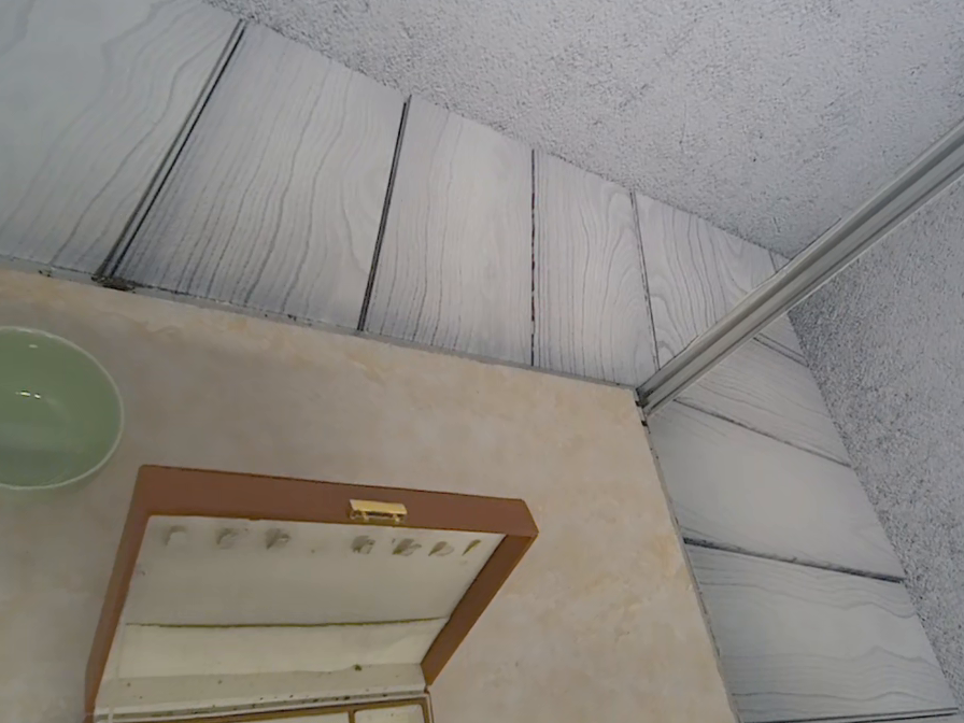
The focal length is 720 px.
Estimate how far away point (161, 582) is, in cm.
37.5
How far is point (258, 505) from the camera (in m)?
0.366
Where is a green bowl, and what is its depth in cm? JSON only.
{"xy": [15, 414], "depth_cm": 50.1}
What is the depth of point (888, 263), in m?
0.792
